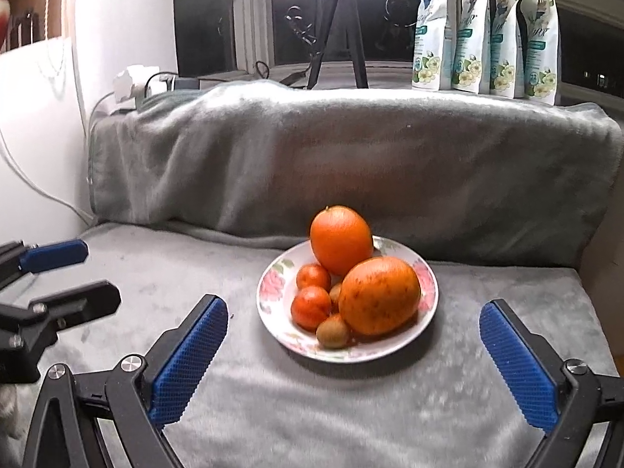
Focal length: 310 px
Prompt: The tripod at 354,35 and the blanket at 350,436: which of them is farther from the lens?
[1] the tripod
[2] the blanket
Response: [1] the tripod

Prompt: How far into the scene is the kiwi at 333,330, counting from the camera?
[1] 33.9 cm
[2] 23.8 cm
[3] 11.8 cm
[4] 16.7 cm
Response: [2] 23.8 cm

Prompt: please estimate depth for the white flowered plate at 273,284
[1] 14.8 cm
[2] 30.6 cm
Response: [2] 30.6 cm

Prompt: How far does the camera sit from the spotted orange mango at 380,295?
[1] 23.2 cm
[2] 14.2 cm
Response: [1] 23.2 cm

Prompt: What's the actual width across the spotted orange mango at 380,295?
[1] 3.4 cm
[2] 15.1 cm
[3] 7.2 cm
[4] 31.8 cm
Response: [3] 7.2 cm

